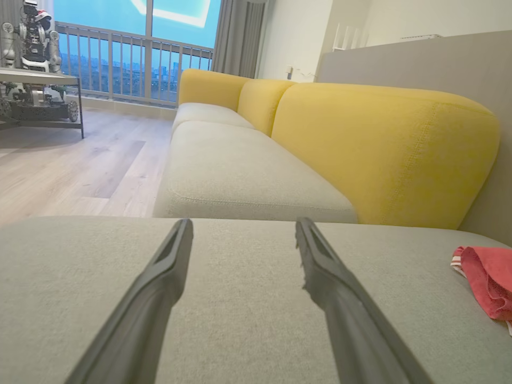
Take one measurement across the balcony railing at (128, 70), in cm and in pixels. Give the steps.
True size ≈ 85.5 cm
Opposite edges: (124, 99), (135, 34)
Size in the image = √((135 - 124)² + (99 - 34)²) = 66 px
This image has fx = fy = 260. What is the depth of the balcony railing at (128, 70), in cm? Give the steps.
Depth = focal length × true size / size in the image = 260 × 85.5 / 66 = 336.8 cm
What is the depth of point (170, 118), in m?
3.612
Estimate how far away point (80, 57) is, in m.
3.377
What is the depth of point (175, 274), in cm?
8.1
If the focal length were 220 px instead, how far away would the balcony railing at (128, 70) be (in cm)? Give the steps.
Depth = focal length × true size / size in the image = 220 × 85.5 / 66 = 285.0 cm
